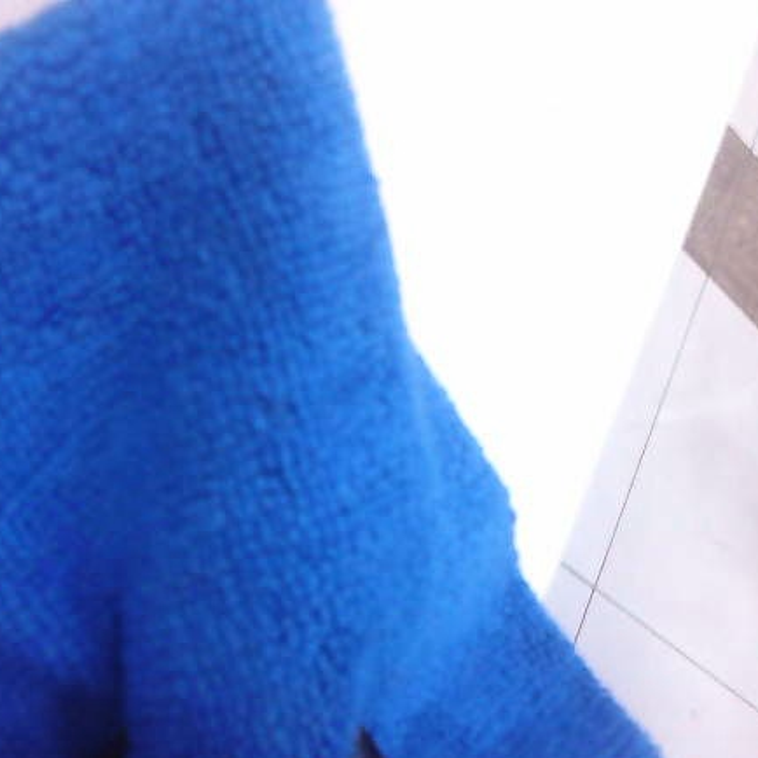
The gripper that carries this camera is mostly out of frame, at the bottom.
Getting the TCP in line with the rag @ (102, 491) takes 2 cm to the left and 3 cm up.
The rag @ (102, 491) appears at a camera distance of 9 cm.
